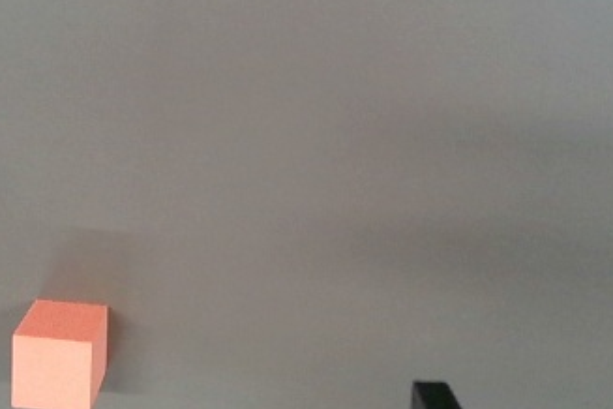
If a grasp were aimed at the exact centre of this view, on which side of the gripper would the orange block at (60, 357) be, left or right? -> left
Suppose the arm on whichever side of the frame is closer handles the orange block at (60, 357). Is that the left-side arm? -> yes
